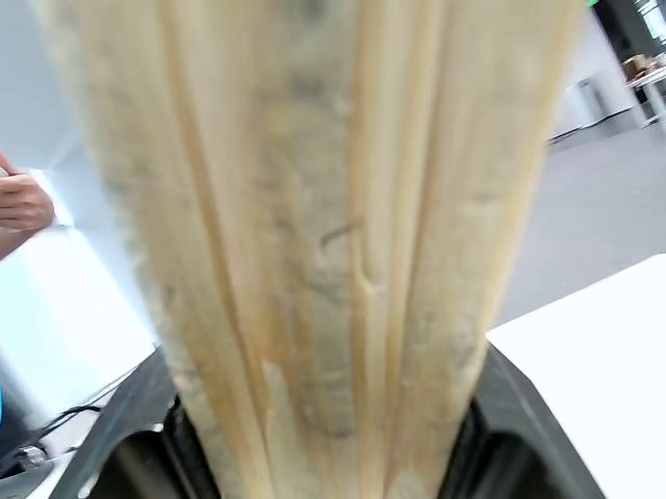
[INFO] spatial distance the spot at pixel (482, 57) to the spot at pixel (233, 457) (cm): 7
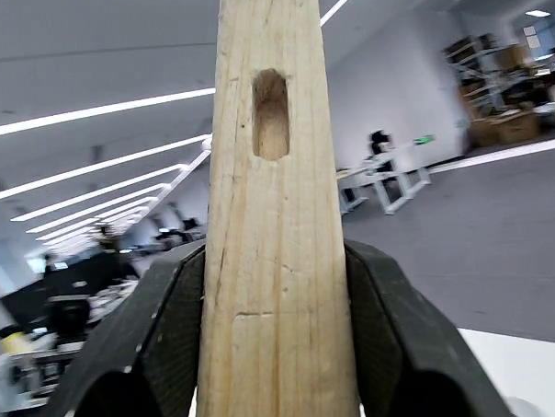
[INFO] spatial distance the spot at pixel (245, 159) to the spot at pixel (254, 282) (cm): 4
